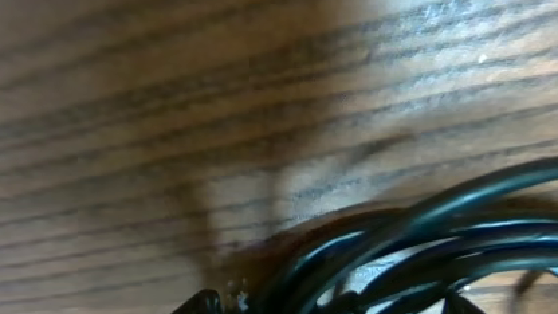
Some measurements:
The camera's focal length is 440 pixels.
The spot at column 333, row 254 has a depth from the camera of 10.1 cm.
The depth of the spot at column 309, row 54 is 8.7 cm.
A straight line from the spot at column 333, row 254 to the spot at column 412, row 145 would be 3.1 cm long.
The spot at column 90, row 161 has a depth from the camera of 9.9 cm.
The estimated depth of the spot at column 18, row 299 from the camera is 11.6 cm.
